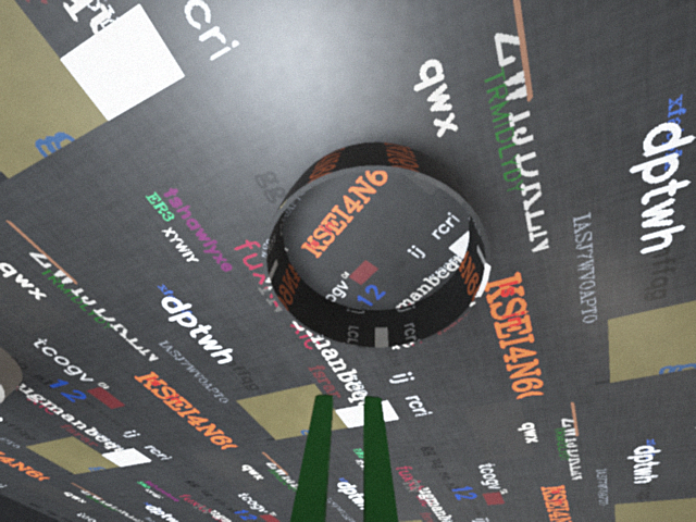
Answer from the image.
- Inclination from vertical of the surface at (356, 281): 90 deg
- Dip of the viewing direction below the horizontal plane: 55 deg
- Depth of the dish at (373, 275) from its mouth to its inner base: 28 mm
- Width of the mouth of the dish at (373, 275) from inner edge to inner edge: 98 mm
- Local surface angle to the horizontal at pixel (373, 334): 89 deg
